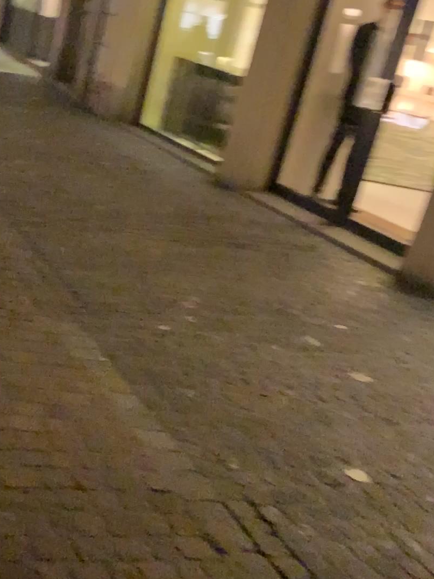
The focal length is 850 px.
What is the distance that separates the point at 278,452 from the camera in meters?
3.09

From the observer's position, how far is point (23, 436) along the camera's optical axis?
263 centimetres

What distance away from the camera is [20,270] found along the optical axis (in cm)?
423

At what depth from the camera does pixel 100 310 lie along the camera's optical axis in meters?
4.01

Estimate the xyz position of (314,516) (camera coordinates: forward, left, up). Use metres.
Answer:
(2.72, -0.31, -0.72)

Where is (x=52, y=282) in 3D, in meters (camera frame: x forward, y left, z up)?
(4.21, 0.82, 0.03)

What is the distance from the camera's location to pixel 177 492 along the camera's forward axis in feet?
8.57

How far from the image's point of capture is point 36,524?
2197 millimetres

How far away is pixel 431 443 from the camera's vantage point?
3514 mm

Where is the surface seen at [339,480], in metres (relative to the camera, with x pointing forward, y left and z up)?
(3.00, -0.43, -0.67)

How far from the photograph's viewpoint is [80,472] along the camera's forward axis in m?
2.53

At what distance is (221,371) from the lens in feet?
12.1
